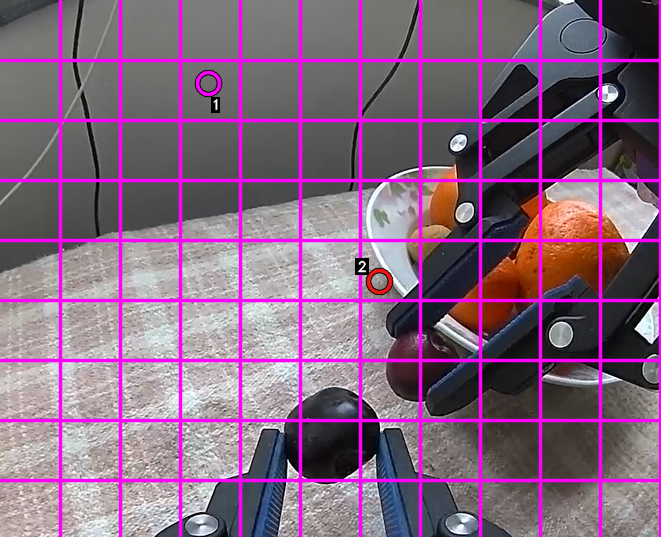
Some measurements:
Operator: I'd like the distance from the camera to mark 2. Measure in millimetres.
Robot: 236 mm
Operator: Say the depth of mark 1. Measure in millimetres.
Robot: 324 mm
